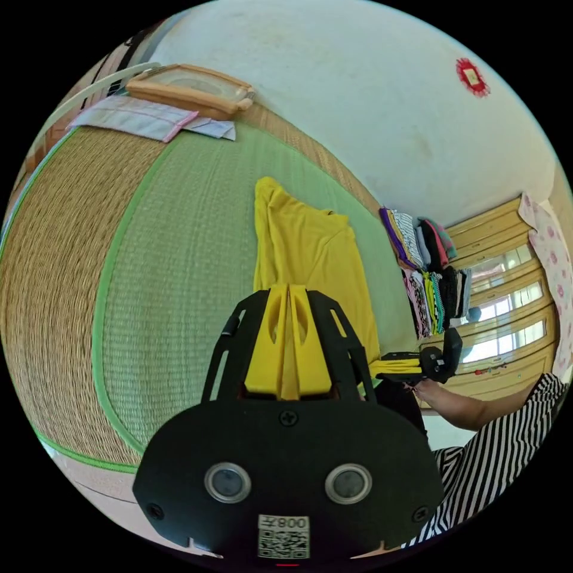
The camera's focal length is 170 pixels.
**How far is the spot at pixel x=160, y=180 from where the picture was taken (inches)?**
8 in

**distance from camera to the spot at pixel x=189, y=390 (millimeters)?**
163 mm

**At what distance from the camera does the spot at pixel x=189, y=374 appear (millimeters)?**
170 mm

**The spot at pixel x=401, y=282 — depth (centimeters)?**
90 cm

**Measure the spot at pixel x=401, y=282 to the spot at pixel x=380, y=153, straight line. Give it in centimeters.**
82 cm

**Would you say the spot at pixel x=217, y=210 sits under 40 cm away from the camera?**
yes

